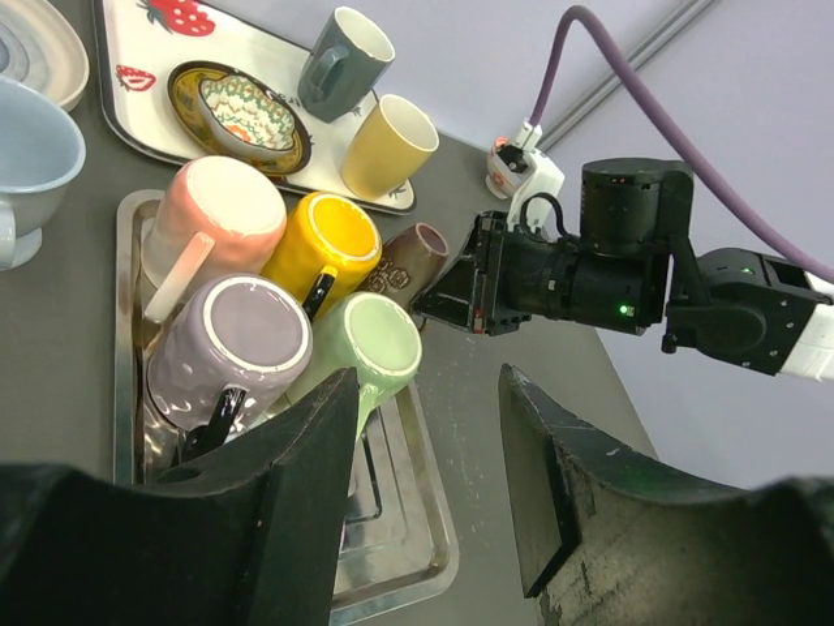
**If this shot were printed on clear film and looked at from the back, would the pale blue mug at (42,142) appear on the right or left of the black handle at (206,437)?**
right

**If the black handle at (206,437) were exchanged with the pale blue mug at (42,142), would the black handle at (206,437) have to travel rightward in the camera's view?**
no

